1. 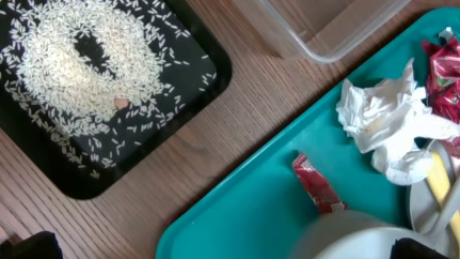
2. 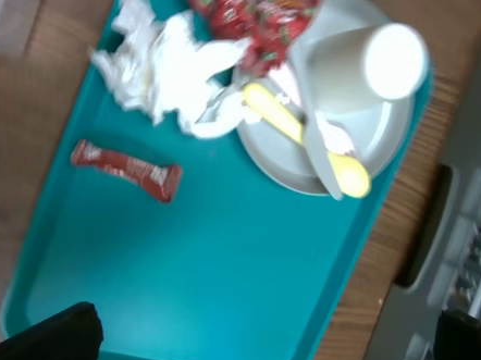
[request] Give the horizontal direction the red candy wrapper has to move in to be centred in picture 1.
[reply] left
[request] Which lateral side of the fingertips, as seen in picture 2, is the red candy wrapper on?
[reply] left
